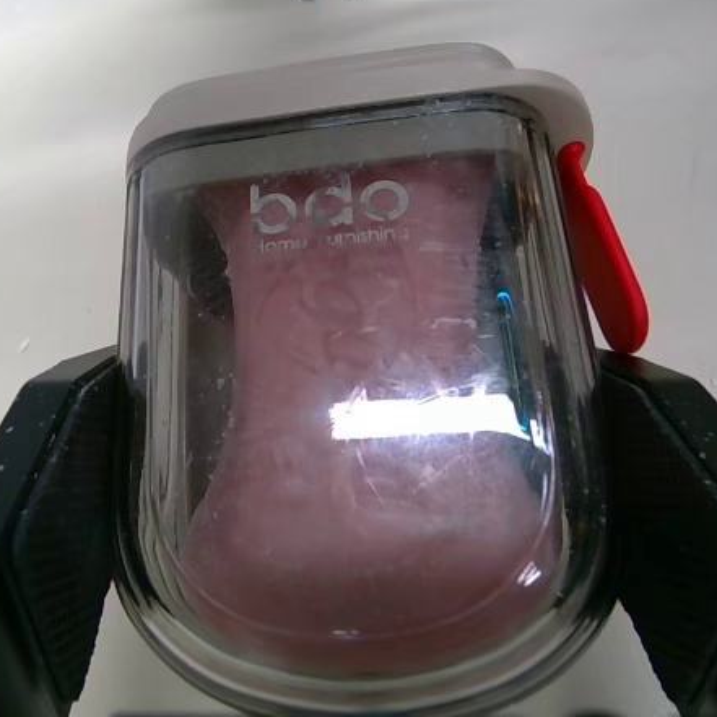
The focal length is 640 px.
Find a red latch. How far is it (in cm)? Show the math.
Pixel: (612, 290)
Endpoints: (559, 156), (636, 349)
Size in the image = √((636 − 559)² + (349 − 156)²) = 208 px
Physical size ≈ 3.1 cm
Depth = focal length × physical size ÷ size in the image = 640 × 3.1 ÷ 208 = 9.5 cm
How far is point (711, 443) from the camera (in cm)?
6.5
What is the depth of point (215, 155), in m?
0.093
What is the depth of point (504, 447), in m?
0.075
